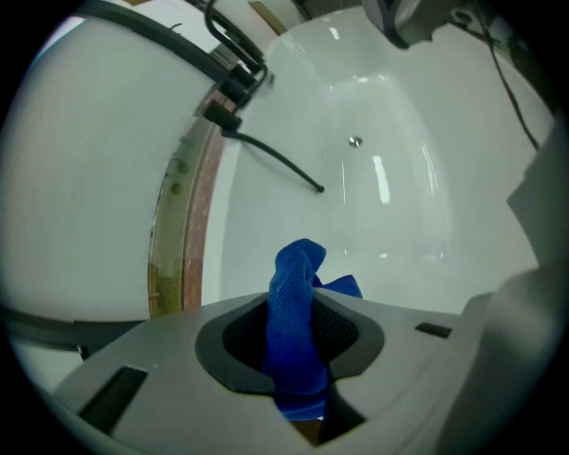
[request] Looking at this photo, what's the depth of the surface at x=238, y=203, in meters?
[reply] The depth is 0.238m.
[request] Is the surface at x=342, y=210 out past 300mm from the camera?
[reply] yes
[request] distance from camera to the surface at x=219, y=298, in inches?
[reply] Approximately 7.9in.
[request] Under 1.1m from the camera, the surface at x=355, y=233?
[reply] yes
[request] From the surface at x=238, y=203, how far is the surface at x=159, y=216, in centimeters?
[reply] Best guess: 56.5cm.
